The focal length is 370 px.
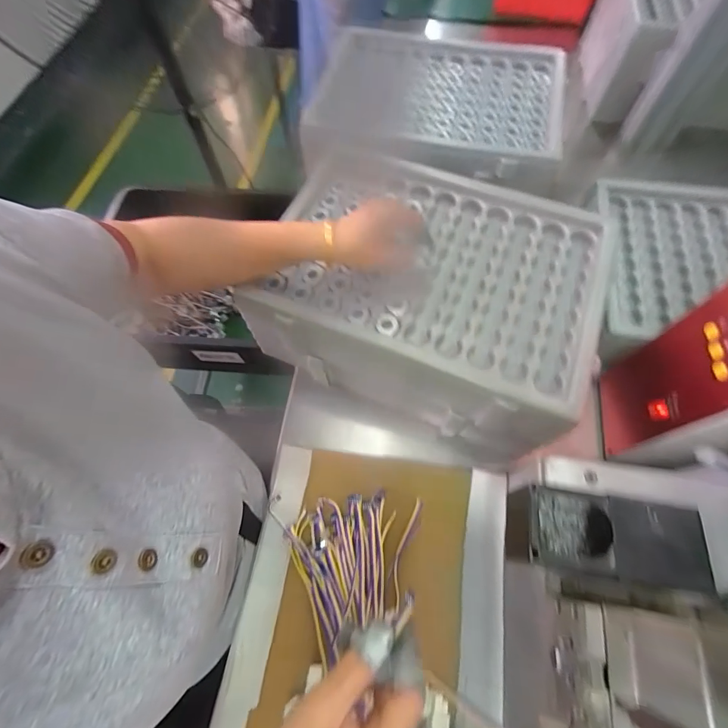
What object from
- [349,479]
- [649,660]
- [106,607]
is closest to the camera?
[106,607]

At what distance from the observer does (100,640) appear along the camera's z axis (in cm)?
19.3

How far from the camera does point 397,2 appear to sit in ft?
3.396

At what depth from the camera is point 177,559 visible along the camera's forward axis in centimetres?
23.3

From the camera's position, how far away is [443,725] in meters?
0.335

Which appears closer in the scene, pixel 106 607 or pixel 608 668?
pixel 106 607

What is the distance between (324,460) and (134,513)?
0.245 m

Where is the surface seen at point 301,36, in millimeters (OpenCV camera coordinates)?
(-222, -1168, 1329)

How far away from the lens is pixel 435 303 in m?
0.432

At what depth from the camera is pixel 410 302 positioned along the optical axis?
42.9 centimetres

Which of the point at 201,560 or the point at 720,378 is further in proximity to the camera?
the point at 720,378

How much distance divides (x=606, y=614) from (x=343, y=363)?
1.099 ft

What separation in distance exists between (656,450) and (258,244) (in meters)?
0.458

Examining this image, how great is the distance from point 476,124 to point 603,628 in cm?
66.1

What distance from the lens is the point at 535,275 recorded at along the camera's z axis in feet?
1.478

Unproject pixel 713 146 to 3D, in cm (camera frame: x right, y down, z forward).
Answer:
(74.1, -46.0, 79.1)

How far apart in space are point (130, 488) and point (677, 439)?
46.1cm

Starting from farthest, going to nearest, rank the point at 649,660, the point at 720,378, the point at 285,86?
the point at 285,86
the point at 720,378
the point at 649,660

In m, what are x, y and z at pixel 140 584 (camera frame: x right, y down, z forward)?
(-0.127, 0.126, 0.212)

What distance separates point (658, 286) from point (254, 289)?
0.558 metres

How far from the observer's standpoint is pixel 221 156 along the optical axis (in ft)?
3.682

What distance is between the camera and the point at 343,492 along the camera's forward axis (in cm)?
43.1

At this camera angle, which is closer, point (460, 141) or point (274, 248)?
point (274, 248)
